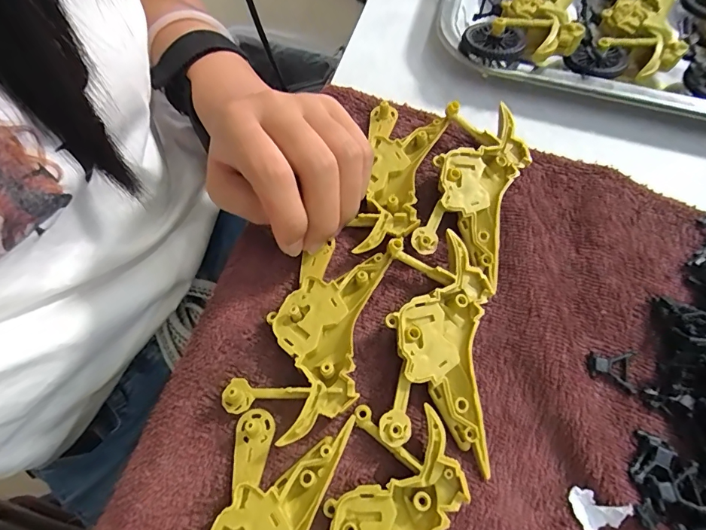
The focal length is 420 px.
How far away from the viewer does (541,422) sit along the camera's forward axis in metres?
0.186

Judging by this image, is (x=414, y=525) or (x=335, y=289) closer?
(x=414, y=525)

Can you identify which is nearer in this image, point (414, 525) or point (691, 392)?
point (414, 525)

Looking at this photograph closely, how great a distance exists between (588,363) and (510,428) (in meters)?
0.048

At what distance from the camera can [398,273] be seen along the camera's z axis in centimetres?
21.8

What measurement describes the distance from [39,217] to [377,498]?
190 millimetres

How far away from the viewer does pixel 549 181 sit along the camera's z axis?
24.1 centimetres

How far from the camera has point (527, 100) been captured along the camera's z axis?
26.6 cm

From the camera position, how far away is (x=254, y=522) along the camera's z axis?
164 millimetres

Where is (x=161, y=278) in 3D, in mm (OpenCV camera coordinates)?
(-123, 9, 272)

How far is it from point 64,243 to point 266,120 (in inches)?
5.14

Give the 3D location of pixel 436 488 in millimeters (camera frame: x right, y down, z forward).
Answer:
(33, 89, 170)

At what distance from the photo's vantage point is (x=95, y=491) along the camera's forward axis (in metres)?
0.347

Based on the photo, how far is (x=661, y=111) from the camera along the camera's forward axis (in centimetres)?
25.1

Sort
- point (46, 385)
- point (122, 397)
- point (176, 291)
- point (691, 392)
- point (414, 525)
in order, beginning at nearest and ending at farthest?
point (414, 525), point (691, 392), point (46, 385), point (176, 291), point (122, 397)

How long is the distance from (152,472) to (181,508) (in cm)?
2.0

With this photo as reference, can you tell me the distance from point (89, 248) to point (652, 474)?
296 millimetres

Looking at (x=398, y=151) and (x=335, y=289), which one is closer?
(x=335, y=289)

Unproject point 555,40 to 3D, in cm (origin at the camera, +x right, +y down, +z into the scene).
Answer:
(12.1, -13.5, 25.4)

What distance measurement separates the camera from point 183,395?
193 millimetres

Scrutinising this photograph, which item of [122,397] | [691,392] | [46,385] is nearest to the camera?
[691,392]

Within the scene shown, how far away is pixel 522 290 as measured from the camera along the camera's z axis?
0.208 metres

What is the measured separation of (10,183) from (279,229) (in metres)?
0.111
